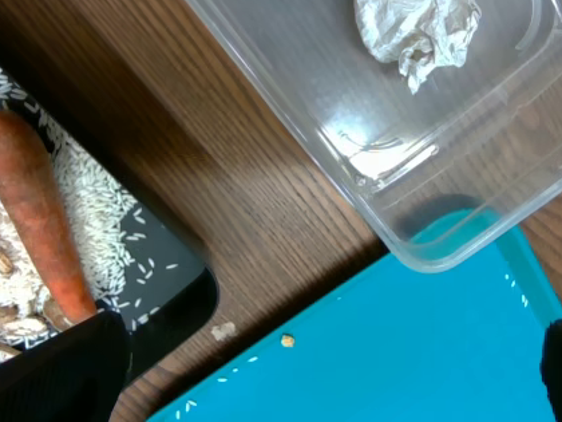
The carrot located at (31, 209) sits 19.0 centimeters from the gripper's fingertips.
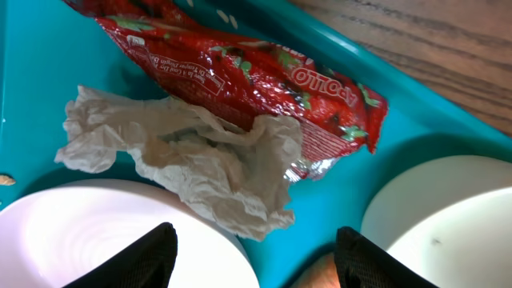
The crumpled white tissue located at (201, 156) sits 3.8 centimeters from the gripper's fingertips.
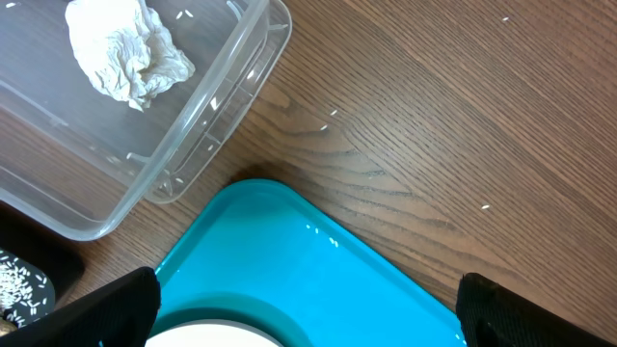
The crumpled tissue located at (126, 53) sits 20.4 centimeters from the gripper's fingertips.
